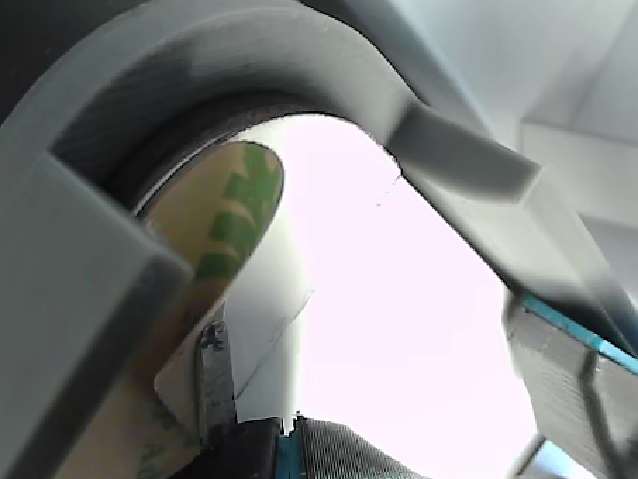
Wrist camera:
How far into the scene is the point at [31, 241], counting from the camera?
88 millimetres
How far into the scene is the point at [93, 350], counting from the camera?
81 millimetres
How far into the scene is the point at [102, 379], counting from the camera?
83 millimetres
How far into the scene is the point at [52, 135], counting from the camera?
94 millimetres
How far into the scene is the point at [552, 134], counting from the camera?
328 millimetres
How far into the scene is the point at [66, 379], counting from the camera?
81 millimetres
